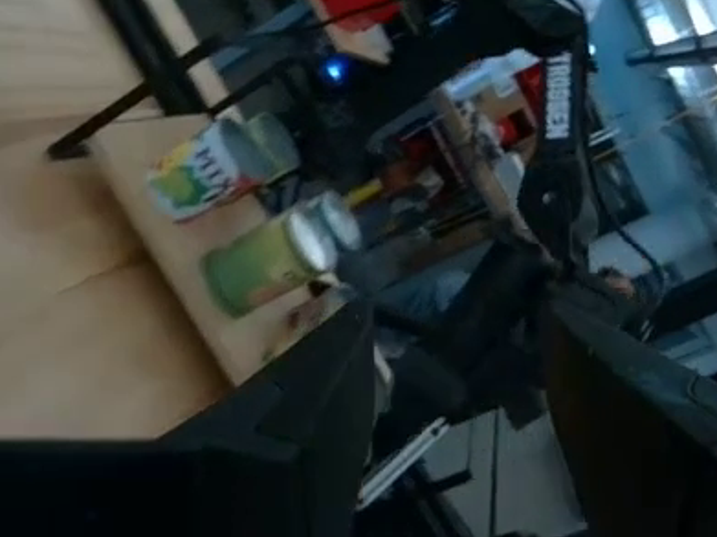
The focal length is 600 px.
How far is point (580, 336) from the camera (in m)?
0.087
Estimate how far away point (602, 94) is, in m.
4.713
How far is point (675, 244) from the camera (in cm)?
479.4
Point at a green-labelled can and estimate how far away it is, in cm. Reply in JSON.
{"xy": [283, 255], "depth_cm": 51.5}
